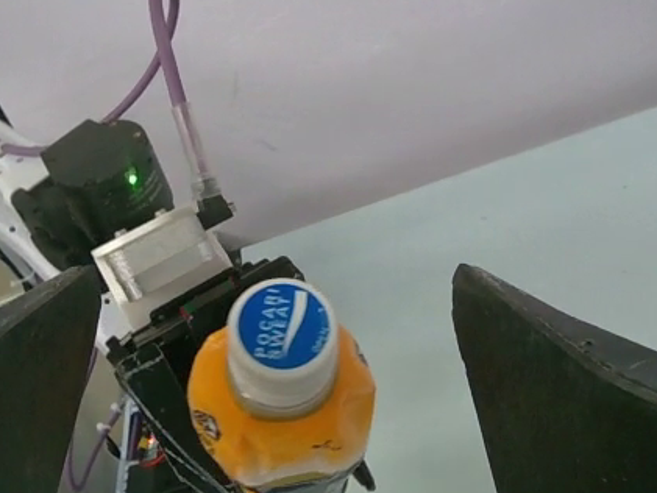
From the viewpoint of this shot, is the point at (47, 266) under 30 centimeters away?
no
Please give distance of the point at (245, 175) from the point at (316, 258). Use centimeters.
17
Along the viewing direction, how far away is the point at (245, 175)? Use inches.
35
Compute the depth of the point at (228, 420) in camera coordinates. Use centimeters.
19
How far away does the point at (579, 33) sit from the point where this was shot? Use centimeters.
84
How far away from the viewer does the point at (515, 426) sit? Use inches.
5
